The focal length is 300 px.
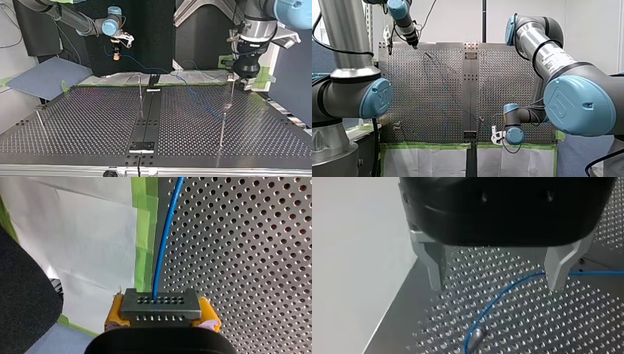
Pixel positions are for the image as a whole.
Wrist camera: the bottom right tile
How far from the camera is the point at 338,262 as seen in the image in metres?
0.456

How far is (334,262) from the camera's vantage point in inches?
17.87

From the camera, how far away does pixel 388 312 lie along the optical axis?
42.4 centimetres

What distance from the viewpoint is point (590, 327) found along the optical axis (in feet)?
1.629

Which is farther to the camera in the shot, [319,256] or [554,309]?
[554,309]

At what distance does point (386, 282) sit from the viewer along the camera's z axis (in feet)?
1.494

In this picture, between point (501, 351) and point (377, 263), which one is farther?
point (377, 263)

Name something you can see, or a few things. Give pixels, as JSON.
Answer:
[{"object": "blue cable", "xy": [498, 295]}, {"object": "thin post", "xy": [473, 338]}]

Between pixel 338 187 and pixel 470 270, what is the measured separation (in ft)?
0.942

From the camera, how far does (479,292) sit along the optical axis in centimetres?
48.0

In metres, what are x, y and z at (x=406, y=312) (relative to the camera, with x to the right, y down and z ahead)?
(-0.088, 0.066, 0.430)

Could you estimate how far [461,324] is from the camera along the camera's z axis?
440 mm

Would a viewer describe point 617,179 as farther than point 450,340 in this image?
Yes

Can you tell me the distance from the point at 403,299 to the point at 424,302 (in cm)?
3.2

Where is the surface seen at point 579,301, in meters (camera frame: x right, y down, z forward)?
(0.195, 0.063, 0.523)

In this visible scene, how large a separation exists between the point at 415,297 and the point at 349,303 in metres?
0.089

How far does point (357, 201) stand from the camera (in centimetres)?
54.5

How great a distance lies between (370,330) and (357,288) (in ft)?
0.229
